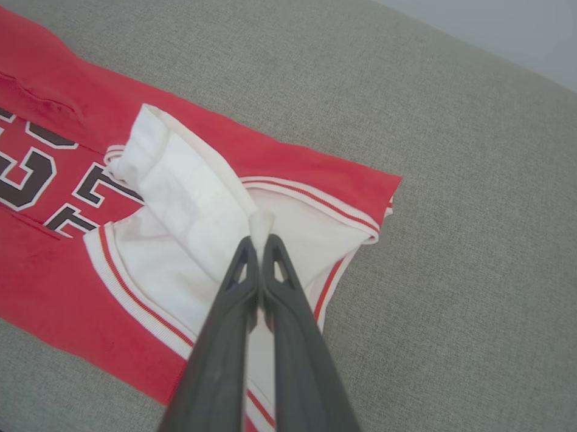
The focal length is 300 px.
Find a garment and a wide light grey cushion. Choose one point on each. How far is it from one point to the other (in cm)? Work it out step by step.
Garment: pixel (74, 189), depth ≈ 19.3 cm
Wide light grey cushion: pixel (493, 323), depth ≈ 19.4 cm
Difference across the image ≈ 29.4 cm
Depth difference = 19.4 − 19.3 = 0.1 cm
Distance = √(difference across the image² + depth difference²) = √(29.4² + 0.1²) = 29.4 cm
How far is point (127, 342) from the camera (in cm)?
16.8
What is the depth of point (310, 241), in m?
0.18
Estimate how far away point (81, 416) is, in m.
0.16
